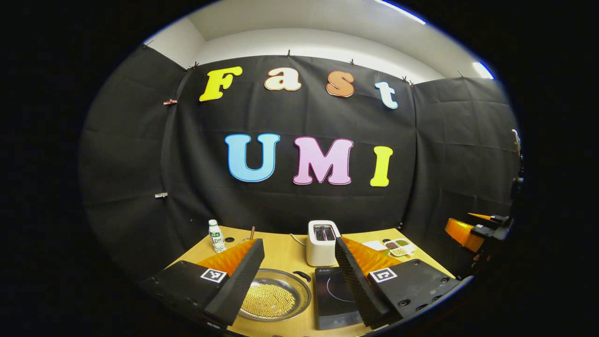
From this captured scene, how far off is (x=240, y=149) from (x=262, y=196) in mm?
347

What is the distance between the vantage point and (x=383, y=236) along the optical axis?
0.772 m

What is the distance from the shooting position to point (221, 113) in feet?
2.634

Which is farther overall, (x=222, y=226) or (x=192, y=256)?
(x=222, y=226)

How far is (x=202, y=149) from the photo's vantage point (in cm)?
80.6

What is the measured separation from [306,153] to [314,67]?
72.4 centimetres

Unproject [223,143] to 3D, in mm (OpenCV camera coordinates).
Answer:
(-484, -198, 827)

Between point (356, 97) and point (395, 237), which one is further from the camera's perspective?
point (356, 97)

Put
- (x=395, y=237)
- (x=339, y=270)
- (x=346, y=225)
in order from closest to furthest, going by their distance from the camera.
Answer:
(x=339, y=270)
(x=395, y=237)
(x=346, y=225)

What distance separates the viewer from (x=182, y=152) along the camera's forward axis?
2.546 feet

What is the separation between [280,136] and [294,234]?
0.715 meters

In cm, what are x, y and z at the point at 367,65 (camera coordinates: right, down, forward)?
(53.9, -100.8, 86.3)

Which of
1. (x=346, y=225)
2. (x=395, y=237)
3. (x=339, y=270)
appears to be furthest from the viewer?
(x=346, y=225)

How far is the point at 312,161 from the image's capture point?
0.895 m

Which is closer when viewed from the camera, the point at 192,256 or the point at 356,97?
the point at 192,256

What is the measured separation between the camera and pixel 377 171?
36.94 inches

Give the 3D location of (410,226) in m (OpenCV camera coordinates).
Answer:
(0.899, 0.520, 0.945)

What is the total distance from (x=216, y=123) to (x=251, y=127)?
245 millimetres

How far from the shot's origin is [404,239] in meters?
0.662

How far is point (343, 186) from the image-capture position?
0.927 meters

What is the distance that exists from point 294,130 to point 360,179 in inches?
21.23

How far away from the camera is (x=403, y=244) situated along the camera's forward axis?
0.620 metres

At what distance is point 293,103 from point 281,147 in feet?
1.061
